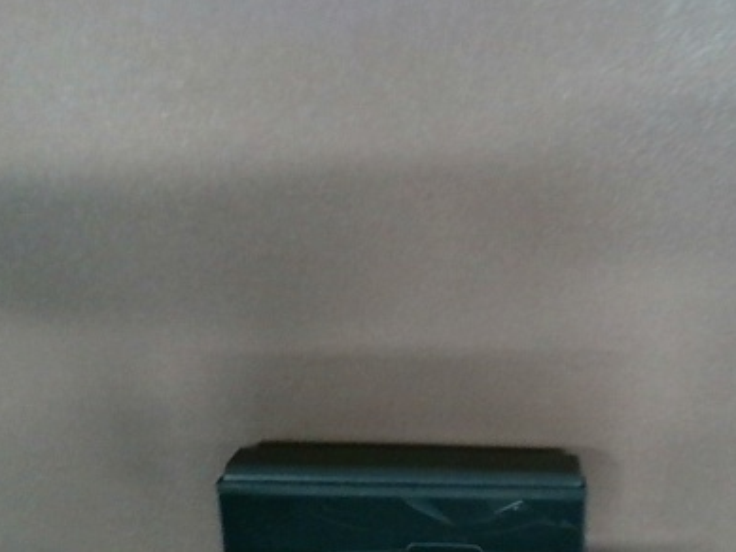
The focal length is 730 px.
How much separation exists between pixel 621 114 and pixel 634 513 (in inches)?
3.17

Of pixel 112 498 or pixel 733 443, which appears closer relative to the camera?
pixel 733 443

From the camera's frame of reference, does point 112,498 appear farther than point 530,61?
Yes

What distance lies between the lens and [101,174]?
152mm

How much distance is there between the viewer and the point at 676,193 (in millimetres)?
132

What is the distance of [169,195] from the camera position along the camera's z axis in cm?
15.0

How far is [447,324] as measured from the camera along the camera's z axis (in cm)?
14.5

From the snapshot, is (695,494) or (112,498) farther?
(112,498)

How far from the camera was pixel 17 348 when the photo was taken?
0.530ft

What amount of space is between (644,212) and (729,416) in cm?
4.5

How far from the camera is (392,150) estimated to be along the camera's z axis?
141 mm

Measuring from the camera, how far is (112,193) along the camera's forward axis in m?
0.152

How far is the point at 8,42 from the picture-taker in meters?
0.150

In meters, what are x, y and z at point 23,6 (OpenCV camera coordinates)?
(-0.064, -0.050, 0.149)

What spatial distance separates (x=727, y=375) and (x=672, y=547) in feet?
0.128

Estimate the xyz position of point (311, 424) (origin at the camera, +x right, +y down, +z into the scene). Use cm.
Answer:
(-1.2, 3.1, 15.3)

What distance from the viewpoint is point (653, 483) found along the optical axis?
0.467ft

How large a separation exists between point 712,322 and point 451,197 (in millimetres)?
56

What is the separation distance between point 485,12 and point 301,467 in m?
0.090

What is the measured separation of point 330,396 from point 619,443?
6.0cm

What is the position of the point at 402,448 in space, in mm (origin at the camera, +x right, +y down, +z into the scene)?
(7, 35, 146)
